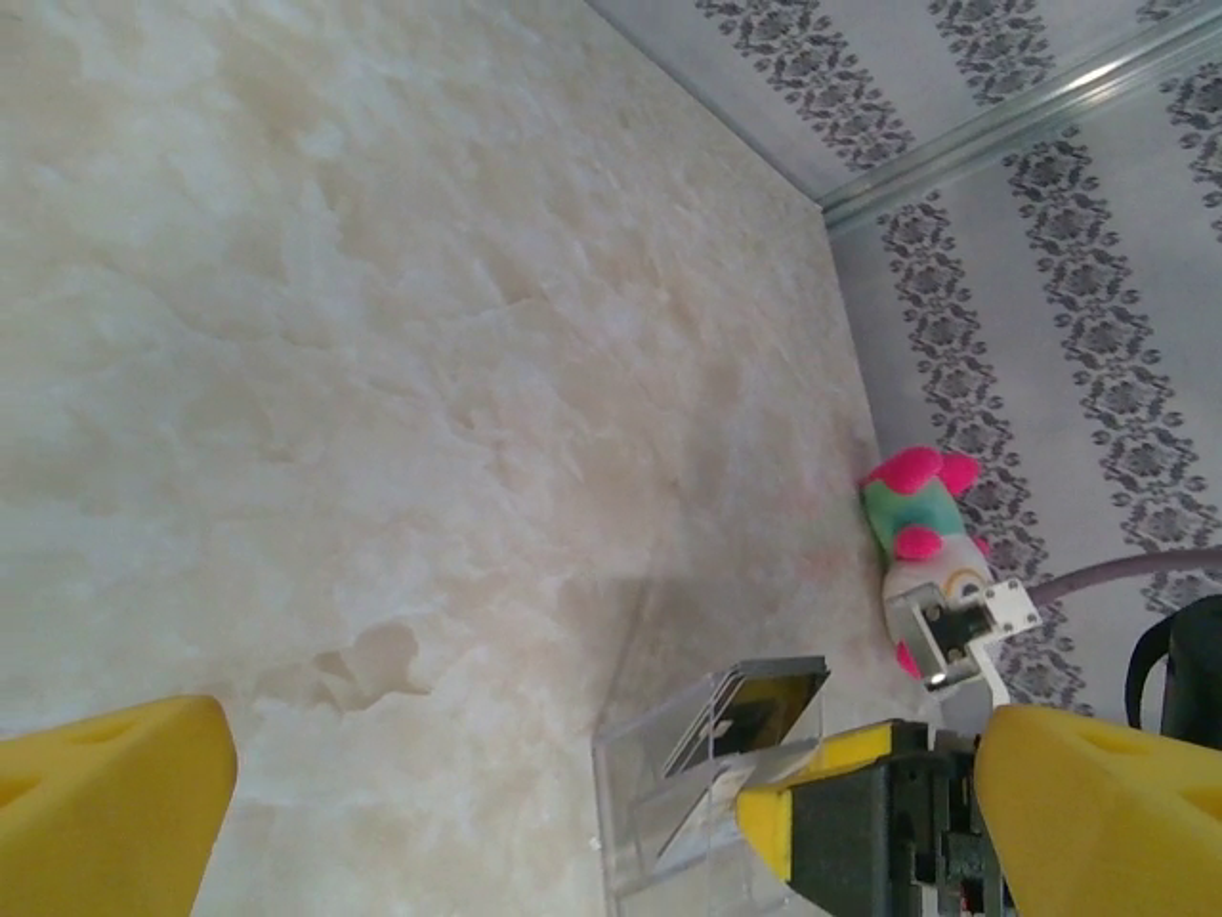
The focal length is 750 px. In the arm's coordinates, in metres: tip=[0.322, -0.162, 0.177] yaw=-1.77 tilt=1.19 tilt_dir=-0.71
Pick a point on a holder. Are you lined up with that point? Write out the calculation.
Holder: at (650, 784)
Where the gripper would land if it went straight down: (98, 794)
Gap right in the picture ≈ 0.201 m
Gap up in the picture ≈ 0.016 m
Picture right, in the arm's axes = (cos(yaw), sin(yaw)) = (cos(-1.77), sin(-1.77)) = (-0.198, -0.980)
Picture up, in the arm's axes = (-sin(yaw), cos(yaw)) = (0.980, -0.198)
Move = gap right × picture right + gap up × picture up = 0.201 × (-0.198, -0.980) + 0.016 × (0.980, -0.198) = (-0.024, -0.200) m
Target = tip + move = (0.322, -0.162) + (-0.024, -0.200) = (0.298, -0.362) m
Length of the move = √((-0.024)² + (-0.200)²) = 0.201 m
Lined up (within 0.02 m)? 0.201 ≥ 0.02, so no
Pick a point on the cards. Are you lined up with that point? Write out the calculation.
Cards: at (755, 711)
Where the gripper would land if it went straight down: (98, 794)
Gap right in the picture ≈ 0.231 m
Gap up in the picture ≈ 0.046 m
Picture right, in the arm's axes = (cos(yaw), sin(yaw)) = (cos(-1.77), sin(-1.77)) = (-0.198, -0.980)
Picture up, in the arm's axes = (-sin(yaw), cos(yaw)) = (0.980, -0.198)
Move = gap right × picture right + gap up × picture up = 0.231 × (-0.198, -0.980) + 0.046 × (0.980, -0.198) = (-0.001, -0.235) m
Target = tip + move = (0.322, -0.162) + (-0.001, -0.235) = (0.321, -0.397) m
Length of the move = √((-0.001)² + (-0.235)²) = 0.235 m
Lined up (within 0.02 m)? 0.235 ≥ 0.02, so no
